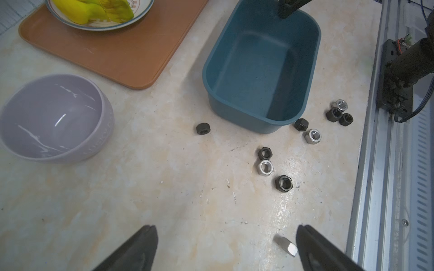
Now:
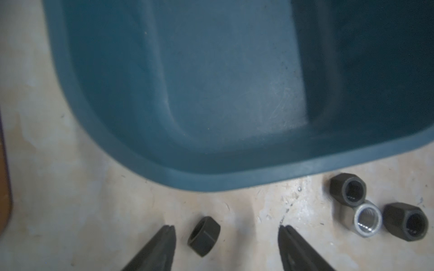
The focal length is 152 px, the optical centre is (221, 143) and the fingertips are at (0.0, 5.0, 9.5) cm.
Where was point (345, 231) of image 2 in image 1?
[257, 173]
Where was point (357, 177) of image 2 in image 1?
[270, 150]
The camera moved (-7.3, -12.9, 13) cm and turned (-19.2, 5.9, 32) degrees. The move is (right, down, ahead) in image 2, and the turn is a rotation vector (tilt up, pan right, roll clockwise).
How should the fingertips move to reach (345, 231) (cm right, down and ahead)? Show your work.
Same point in image 1: (257, 173)
Lens distortion: small
Without the rotation = (257, 173) rotated by (19.2, -5.9, -32) degrees = (238, 105)
Parallax in y = 105 - 231 = -126 px
Pixels from centre = 105 - 143 = -38 px
Depth = (focal length · move down - pixels from centre · move ahead) / parallax = (152 · (-12.9) - (-38) · 13) / (-126) = (-1960.8 - (-494)) / (-126) = -1466.8 / (-126) = 11.6 cm
Right of the camera ≈ 9.4 cm
Down from the camera ≈ 6.2 cm
From the fingertips = (right, down, depth) - fingertips = (9.4, 6.2, 11.6) - (0.0, 5.0, 9.5) = (9.4, 1.2, 2.1) cm
Would the fingertips close on that exact spot? no
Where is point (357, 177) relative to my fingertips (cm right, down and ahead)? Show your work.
Same point in image 1: (270, 150)
Lens distortion: small
Without the rotation = (270, 150) rotated by (19.2, -5.9, -32) degrees = (238, 76)
Parallax in x = 238 - 357 = -119 px
Pixels from centre = 238 - 221 = 17 px
Depth = (focal length · move right - pixels from centre · move ahead) / parallax = (152 · (-7.3) - 17 · 13) / (-119) = (-1109.6 - 221) / (-119) = -1330.6 / (-119) = 11.2 cm
Right of the camera ≈ 10.0 cm
Down from the camera ≈ 2.3 cm
From the fingertips = (right, down, depth) - fingertips = (10.0, 2.3, 11.2) - (0.0, 5.0, 9.5) = (10.0, -2.7, 1.7) cm
Would the fingertips close on that exact spot? no
